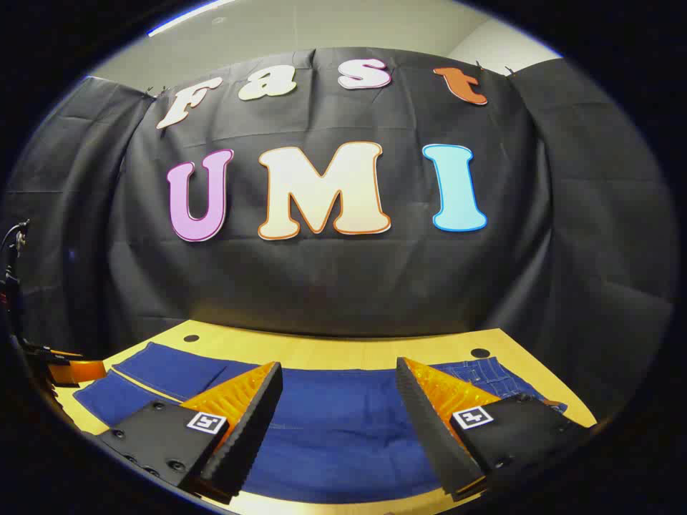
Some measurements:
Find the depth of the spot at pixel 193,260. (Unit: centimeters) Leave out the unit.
62.4
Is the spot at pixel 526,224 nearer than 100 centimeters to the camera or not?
Yes
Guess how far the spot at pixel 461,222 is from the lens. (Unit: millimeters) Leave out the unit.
589
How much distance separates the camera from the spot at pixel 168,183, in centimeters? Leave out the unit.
59.2
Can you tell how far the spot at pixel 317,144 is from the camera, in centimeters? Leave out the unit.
60.0
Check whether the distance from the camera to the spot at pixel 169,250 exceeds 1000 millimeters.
No
